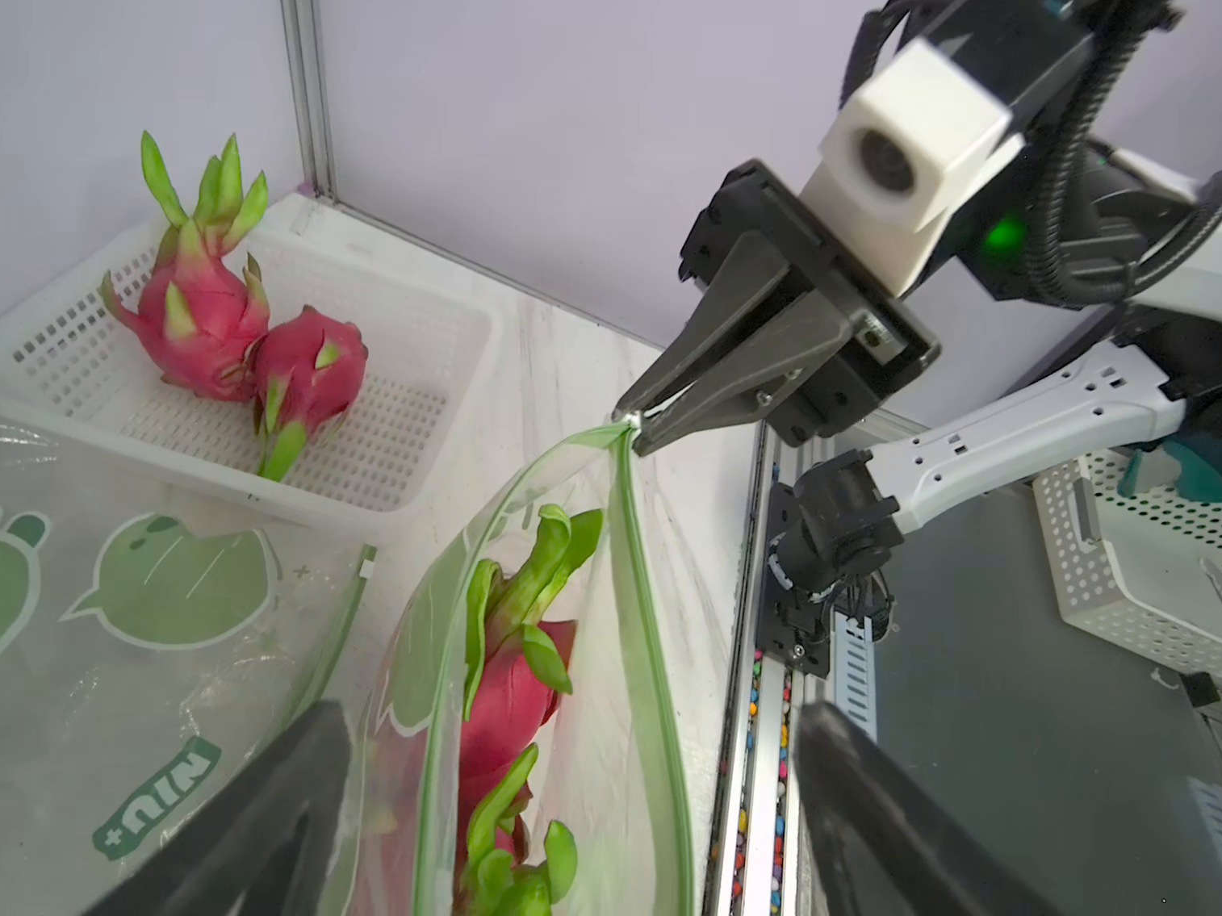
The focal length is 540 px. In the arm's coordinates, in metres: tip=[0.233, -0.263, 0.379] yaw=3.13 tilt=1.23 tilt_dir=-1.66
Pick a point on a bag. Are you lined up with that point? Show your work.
Bag: pixel (78, 628)
Spot straight below the gripper: (462, 906)
Error right in the picture ≈ -0.242 m
Error up in the picture ≈ 0.108 m
Picture right, in the arm's axes = (cos(yaw), sin(yaw)) = (cos(3.13), sin(3.13)) = (-1.000, 0.012)
Picture up, in the arm's axes = (-sin(yaw), cos(yaw)) = (-0.012, -1.000)
Move = error right · picture right + error up · picture up = -0.242 · (-1.000, 0.012) + 0.108 · (-0.012, -1.000) = (0.241, -0.111) m
New position = tip + move = (0.233, -0.263) + (0.241, -0.111) = (0.474, -0.374) m
Length of the move = √(0.241² + (-0.111)²) = 0.265 m
Lined up (within 0.02 m)? 0.265 ≥ 0.02, so no
